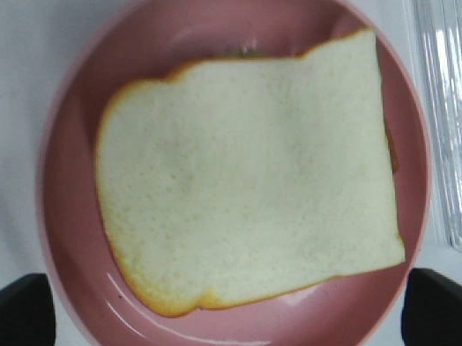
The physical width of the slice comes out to one hundred thirty-three millimetres.
